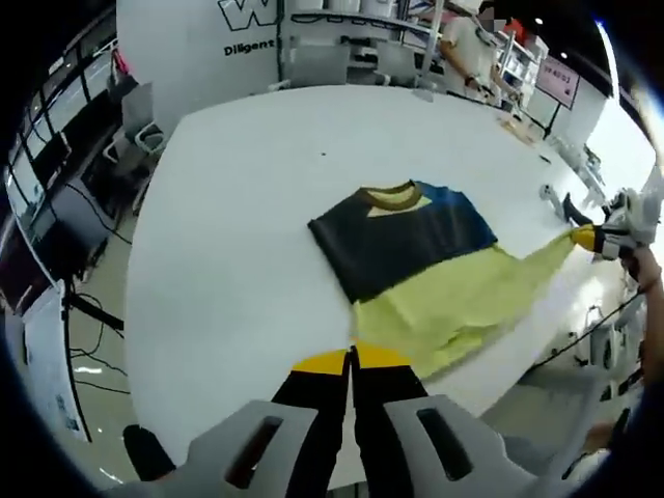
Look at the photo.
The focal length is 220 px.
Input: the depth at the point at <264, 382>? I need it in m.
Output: 0.231 metres
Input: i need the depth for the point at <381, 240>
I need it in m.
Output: 0.348 metres
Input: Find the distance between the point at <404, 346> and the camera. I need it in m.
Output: 0.264 metres
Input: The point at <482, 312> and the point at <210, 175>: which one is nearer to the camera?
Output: the point at <482, 312>
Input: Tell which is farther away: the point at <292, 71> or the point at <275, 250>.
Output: the point at <292, 71>
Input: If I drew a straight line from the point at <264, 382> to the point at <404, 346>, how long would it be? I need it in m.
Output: 0.189 metres
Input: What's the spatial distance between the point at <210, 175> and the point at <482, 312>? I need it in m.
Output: 0.615 metres
